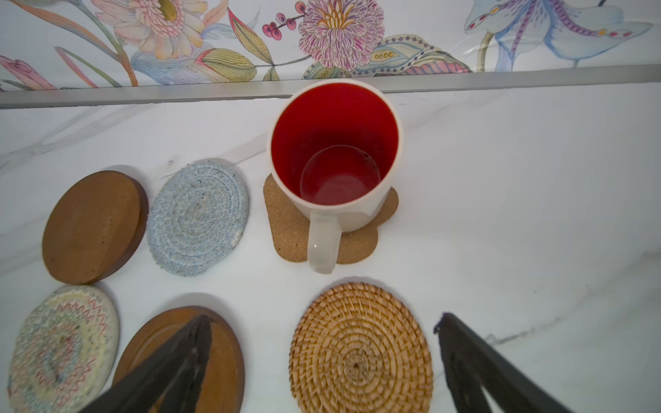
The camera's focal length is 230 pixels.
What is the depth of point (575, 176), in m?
0.199
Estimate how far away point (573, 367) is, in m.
0.162
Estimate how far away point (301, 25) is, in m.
0.243
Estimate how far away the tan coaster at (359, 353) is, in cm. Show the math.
Real size ≈ 10.4 cm
Edges: (290, 347), (428, 347)
Size in pixels = 428 - 290 = 138 px
Distance from the camera = focal length × real size / size in pixels = 230 × 10.4 / 138 = 17.3 cm
